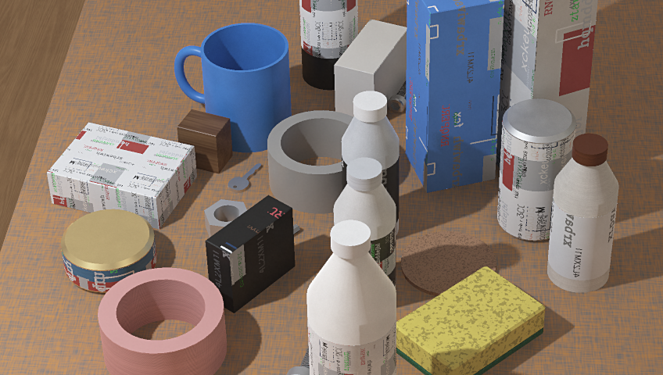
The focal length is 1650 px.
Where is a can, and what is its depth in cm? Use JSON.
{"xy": [532, 165], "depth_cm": 147.8}
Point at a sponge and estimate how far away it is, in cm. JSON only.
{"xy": [470, 326], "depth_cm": 140.5}
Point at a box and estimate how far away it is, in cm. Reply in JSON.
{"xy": [453, 90], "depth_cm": 152.9}
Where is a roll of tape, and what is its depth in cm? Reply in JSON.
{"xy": [303, 145], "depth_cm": 163.2}
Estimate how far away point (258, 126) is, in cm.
163.5
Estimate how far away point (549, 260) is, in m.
1.490
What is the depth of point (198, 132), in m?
1.604
